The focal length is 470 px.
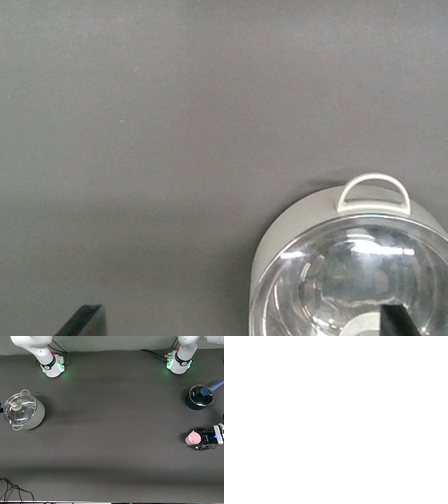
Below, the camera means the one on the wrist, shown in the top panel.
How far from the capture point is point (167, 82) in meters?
0.563

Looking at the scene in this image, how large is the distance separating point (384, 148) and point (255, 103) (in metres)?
0.165

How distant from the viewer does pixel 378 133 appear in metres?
0.547

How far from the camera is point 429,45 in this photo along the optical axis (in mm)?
522

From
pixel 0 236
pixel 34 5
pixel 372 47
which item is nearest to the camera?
pixel 372 47

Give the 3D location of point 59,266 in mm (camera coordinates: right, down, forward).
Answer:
(-210, 127, 621)

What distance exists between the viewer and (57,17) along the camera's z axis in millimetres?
564

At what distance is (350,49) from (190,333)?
0.413 metres

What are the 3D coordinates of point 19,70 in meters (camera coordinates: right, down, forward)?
(-0.245, -0.118, 0.581)

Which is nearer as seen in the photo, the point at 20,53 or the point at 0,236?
the point at 20,53

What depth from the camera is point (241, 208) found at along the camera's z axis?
58.1 cm

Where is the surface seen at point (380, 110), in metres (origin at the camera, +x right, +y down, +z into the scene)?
(0.187, -0.069, 0.542)

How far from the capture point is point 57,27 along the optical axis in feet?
1.858

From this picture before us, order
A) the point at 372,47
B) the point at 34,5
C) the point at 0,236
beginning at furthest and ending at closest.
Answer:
1. the point at 0,236
2. the point at 34,5
3. the point at 372,47

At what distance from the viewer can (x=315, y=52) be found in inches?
21.20

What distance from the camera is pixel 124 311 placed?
2.042 ft

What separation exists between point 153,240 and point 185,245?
42 millimetres

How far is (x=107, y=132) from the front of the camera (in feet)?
1.909

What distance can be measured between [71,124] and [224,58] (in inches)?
8.04

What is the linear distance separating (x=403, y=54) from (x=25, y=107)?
0.460 m

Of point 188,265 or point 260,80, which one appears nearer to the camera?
point 260,80

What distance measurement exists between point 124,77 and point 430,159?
38.2 centimetres

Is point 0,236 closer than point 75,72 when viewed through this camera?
No
